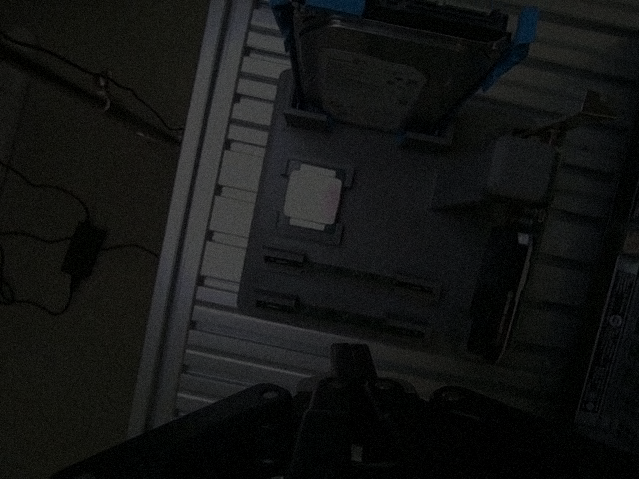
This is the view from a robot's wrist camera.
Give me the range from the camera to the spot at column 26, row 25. I'd estimate 115.6 cm.
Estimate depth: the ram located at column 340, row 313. It's roughly 32.9 cm from the lens.
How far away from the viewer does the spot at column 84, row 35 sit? I'd estimate 114.9 cm.
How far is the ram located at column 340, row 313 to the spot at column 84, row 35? It comes to 127.8 cm.
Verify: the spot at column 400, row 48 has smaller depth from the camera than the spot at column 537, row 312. Yes.
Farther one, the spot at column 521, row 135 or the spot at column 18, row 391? I'd go with the spot at column 18, row 391.
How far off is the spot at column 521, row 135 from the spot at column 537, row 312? Looks like 15.7 cm.
